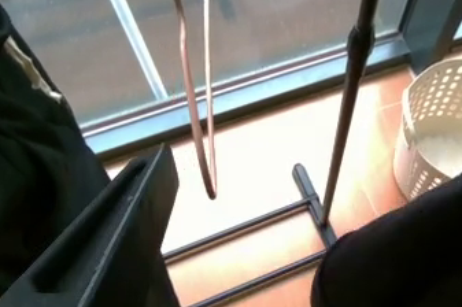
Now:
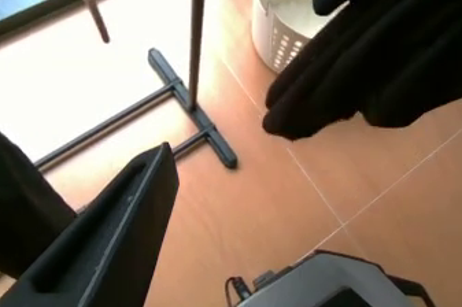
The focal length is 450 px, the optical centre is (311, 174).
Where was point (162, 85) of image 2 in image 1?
[300, 198]
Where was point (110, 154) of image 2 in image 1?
[237, 256]
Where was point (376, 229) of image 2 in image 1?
out of view
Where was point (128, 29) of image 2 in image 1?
[281, 144]
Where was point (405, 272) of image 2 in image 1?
out of view
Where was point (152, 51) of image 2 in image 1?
[298, 166]
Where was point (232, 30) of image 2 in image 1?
[374, 156]
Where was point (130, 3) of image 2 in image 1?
[288, 122]
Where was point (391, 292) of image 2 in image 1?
out of view
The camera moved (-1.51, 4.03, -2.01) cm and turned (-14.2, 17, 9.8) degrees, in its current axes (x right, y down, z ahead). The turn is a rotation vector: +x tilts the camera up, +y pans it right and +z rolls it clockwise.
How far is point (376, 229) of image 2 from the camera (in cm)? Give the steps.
Same point in image 1: out of view, so can't triangulate
Depth by eye ≈ 136.3 cm
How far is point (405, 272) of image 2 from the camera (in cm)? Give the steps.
Same point in image 1: out of view, so can't triangulate
Depth by eye ≈ 135.6 cm
